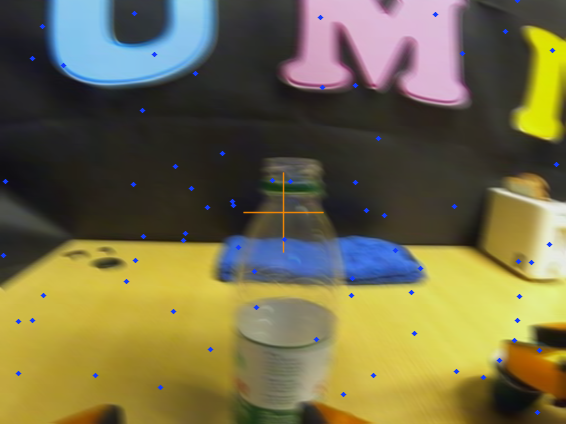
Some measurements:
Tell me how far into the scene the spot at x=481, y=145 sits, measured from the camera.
~579 mm
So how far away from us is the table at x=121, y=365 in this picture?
~267 mm
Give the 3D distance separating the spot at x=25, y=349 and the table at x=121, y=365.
~110 mm
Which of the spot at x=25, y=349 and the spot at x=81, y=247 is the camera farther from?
The spot at x=81, y=247
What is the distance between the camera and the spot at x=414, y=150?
~566 mm
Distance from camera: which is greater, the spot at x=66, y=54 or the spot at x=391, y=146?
The spot at x=391, y=146
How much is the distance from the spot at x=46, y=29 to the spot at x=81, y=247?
~440 mm
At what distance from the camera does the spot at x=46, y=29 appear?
~394 mm
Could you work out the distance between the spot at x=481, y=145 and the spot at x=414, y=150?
~153 mm
